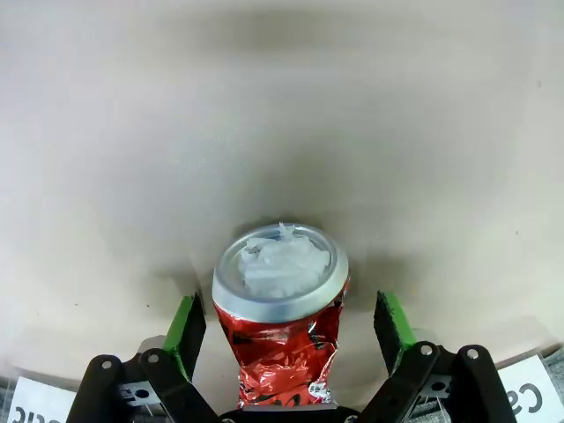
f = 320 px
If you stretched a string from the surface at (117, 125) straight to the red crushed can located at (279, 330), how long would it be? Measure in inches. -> They're about 4.2 inches apart.
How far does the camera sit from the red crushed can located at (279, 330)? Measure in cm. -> I'd estimate 11.4 centimeters.
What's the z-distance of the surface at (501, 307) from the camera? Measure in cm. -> Around 17.6 centimeters.
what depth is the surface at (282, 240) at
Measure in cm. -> I'd estimate 12.6 centimeters.
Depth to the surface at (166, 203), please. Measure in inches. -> 5.3 inches.
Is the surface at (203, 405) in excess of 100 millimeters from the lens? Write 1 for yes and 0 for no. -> 0
